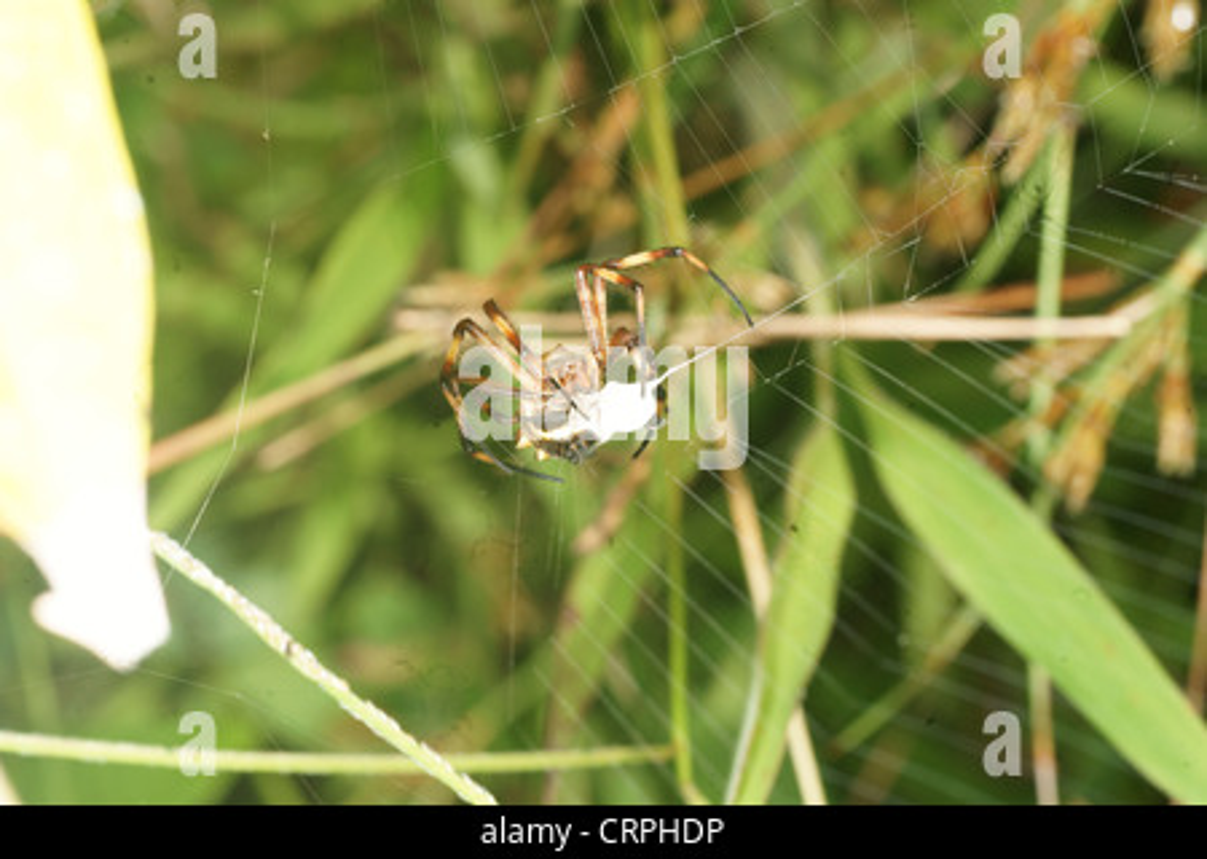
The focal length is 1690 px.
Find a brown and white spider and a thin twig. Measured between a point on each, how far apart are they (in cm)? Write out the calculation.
Brown and white spider: pixel (575, 374), depth: about 19.6 cm
Thin twig: pixel (317, 672), depth: about 19.2 cm
Gap in the image plane: about 4.5 cm
Depth gap = 19.6 - 19.2 = 0.4 cm
Total distance = sqrt(gap in the image plane^2 + depth gap^2) = sqrt(4.5^2 + 0.4^2) = 4.5 cm
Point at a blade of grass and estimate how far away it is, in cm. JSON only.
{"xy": [795, 610], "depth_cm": 19.1}
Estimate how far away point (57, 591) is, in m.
0.203
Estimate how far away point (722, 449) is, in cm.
20.1
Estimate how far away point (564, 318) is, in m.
0.202
